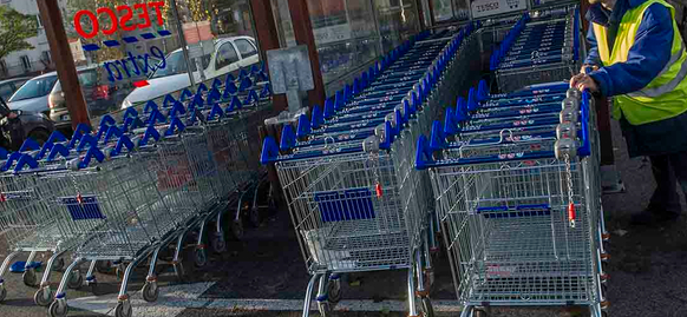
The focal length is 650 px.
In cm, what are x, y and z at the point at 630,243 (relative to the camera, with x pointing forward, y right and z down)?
(447, 197, 58)

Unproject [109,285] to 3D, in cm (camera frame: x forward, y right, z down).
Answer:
(557, -196, 107)

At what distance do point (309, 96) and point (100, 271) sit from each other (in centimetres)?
248

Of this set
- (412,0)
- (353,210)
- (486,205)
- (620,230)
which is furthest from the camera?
(412,0)

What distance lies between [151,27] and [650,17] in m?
6.29

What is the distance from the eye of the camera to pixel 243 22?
995 centimetres

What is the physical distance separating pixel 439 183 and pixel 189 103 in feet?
14.2

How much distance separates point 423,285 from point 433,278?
0.46 metres

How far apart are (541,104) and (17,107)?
12.6 meters

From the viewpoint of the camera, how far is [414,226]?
3977mm

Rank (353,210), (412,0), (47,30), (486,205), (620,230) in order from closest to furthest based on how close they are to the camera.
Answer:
(486,205)
(353,210)
(620,230)
(47,30)
(412,0)

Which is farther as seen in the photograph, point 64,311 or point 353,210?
point 64,311

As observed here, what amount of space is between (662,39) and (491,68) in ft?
6.37

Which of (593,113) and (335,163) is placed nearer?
(335,163)

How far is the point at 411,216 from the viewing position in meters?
3.98

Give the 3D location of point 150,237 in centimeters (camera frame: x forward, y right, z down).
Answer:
(514, -150, 61)

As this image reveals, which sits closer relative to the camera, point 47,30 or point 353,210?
point 353,210

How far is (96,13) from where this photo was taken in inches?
306

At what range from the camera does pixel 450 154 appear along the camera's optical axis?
3.47 m

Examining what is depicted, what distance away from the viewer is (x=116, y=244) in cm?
508

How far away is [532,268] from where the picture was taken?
3311 millimetres

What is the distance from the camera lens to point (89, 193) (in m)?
4.92

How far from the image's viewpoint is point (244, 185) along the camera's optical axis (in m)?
6.31
